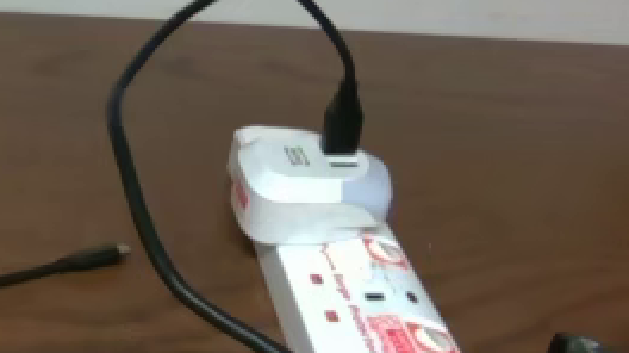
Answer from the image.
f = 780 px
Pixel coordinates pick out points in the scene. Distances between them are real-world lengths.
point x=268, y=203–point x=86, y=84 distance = 21 centimetres.
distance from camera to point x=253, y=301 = 36 centimetres.
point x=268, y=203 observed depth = 35 centimetres.
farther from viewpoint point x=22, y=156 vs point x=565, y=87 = Point x=565, y=87.
